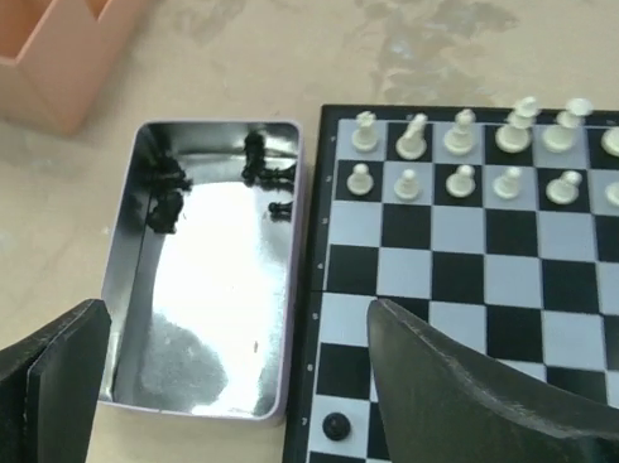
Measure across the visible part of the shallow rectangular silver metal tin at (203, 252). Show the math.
Physical size ≈ 19.5 cm
Edges: (187, 415), (217, 120)
Apparent size = sqrt((217 - 187)^2 + (415 - 120)^2) = 297 px
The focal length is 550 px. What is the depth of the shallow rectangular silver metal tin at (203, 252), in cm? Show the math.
Depth = focal length * physical size / apparent size = 550 * 19.5 / 297 = 36.1 cm
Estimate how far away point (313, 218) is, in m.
0.363
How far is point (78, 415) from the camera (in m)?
0.120
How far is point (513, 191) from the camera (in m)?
0.341
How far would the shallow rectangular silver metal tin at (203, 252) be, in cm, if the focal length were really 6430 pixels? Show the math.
Depth = focal length * physical size / apparent size = 6430 * 19.5 / 297 = 422.2 cm
